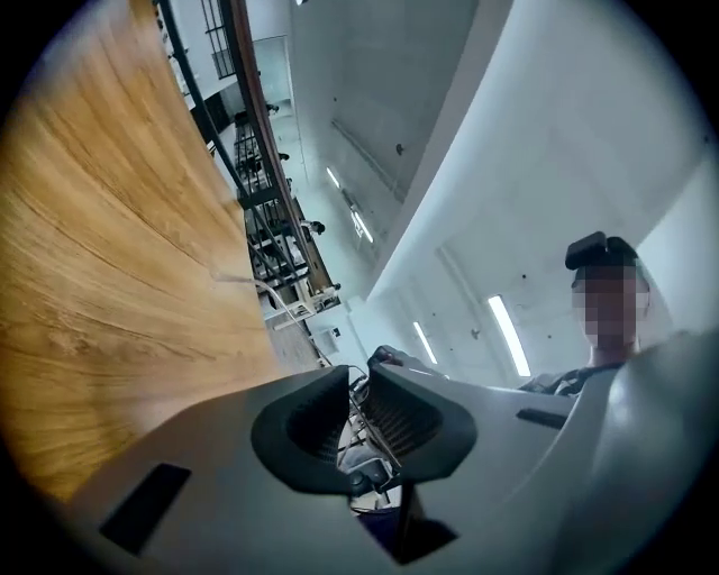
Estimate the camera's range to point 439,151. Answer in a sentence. Relative to the camera, point 439,151 sits at a depth of 1.04 m.
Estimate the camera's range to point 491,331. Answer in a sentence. Relative to the camera, point 491,331 sits at a depth of 2.82 m.
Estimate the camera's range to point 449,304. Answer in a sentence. Relative to the camera, point 449,304 sits at a depth of 3.73 m.
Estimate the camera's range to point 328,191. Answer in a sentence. Relative to the camera, point 328,191 sits at a depth of 5.45 m.
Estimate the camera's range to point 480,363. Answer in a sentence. Relative to the camera, point 480,363 sits at a depth of 3.30 m.
